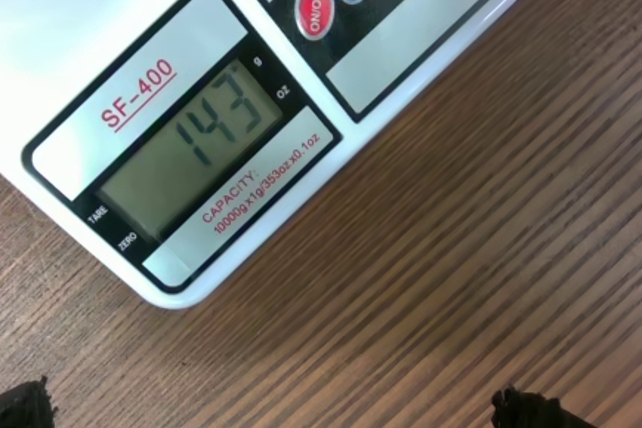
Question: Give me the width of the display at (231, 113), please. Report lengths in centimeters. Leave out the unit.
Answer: 2

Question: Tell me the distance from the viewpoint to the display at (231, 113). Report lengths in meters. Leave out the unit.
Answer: 0.13

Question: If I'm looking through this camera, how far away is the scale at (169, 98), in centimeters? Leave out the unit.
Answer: 13

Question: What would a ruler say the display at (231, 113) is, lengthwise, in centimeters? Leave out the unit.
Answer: 5

